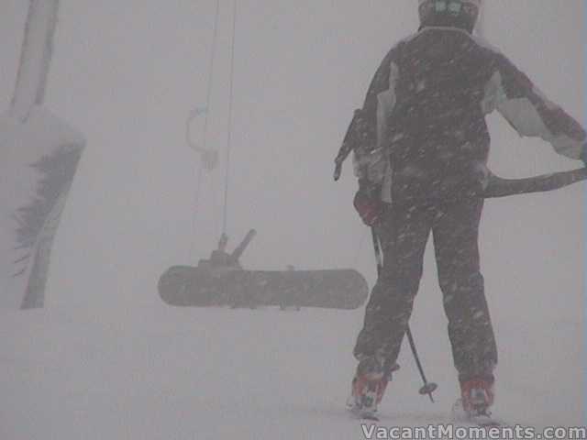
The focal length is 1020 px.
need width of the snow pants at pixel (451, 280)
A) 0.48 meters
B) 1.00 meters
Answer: A) 0.48 meters
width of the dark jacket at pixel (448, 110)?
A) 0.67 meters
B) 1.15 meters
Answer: A) 0.67 meters
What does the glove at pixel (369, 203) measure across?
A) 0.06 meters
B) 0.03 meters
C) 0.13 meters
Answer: C) 0.13 meters
